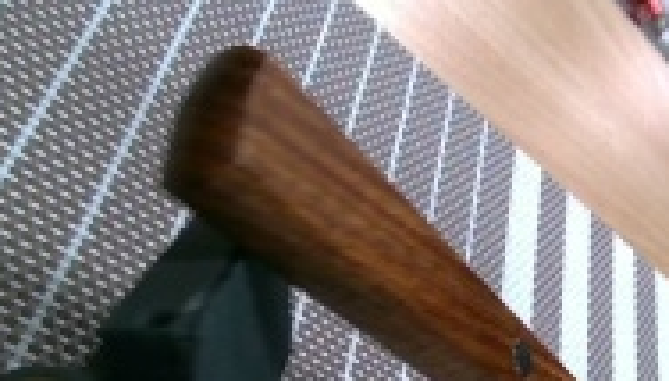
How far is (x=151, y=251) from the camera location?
0.125 m

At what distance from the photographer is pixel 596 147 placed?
0.236m

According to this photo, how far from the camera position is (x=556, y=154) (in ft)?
0.713

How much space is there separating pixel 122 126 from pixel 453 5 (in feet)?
0.366

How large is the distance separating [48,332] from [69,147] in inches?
1.13

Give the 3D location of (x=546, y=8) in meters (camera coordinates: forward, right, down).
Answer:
(0.248, 0.070, -0.060)

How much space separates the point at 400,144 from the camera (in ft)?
0.568

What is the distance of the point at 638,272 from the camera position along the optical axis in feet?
0.731

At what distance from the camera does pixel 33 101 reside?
0.123 meters

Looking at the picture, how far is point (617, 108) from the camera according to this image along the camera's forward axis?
25.5 centimetres

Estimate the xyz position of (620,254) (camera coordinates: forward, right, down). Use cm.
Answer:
(22.0, 8.5, 1.9)

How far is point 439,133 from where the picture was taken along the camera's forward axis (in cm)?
18.5

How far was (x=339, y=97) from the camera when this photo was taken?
0.166m

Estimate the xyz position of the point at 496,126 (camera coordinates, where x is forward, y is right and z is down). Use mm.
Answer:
(202, 44, -17)

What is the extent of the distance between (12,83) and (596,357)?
147 millimetres

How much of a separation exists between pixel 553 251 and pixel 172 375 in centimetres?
15.0
